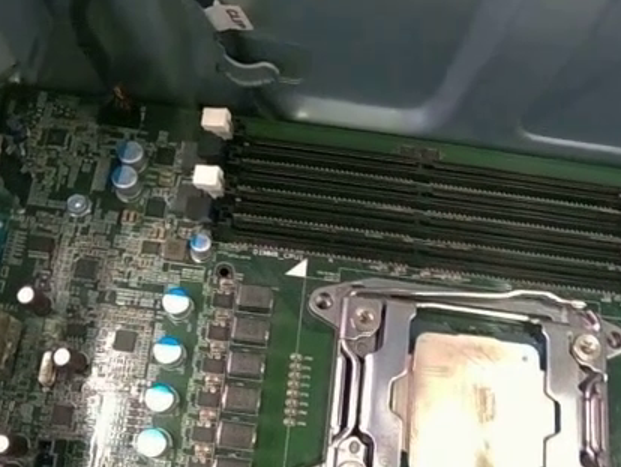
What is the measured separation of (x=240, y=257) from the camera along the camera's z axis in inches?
7.44

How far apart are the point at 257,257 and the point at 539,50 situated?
10.0cm

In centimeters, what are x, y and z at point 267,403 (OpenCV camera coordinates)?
(-1.3, 5.1, 17.4)

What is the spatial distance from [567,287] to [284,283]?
0.093 meters

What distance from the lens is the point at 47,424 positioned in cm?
16.4

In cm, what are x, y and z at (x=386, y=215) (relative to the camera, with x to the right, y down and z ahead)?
(2.4, -0.5, 19.5)

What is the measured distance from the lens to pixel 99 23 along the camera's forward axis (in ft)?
0.562

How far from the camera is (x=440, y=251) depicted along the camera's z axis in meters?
0.194

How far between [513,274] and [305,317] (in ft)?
0.227

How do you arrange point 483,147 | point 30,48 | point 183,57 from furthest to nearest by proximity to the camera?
1. point 483,147
2. point 183,57
3. point 30,48

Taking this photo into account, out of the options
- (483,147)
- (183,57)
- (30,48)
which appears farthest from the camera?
(483,147)

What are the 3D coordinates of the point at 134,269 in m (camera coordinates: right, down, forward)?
(-0.055, 0.011, 0.184)

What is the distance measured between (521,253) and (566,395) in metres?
0.048

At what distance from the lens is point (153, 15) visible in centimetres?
16.9

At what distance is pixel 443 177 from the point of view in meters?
0.202

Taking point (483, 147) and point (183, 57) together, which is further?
point (483, 147)

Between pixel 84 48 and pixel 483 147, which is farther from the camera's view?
pixel 483 147

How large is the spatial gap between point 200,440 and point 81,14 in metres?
0.122

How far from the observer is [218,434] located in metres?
0.164

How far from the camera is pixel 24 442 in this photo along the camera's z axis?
159mm

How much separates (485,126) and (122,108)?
0.393 ft

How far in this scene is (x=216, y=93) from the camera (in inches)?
7.92

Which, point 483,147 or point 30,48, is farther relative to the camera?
point 483,147
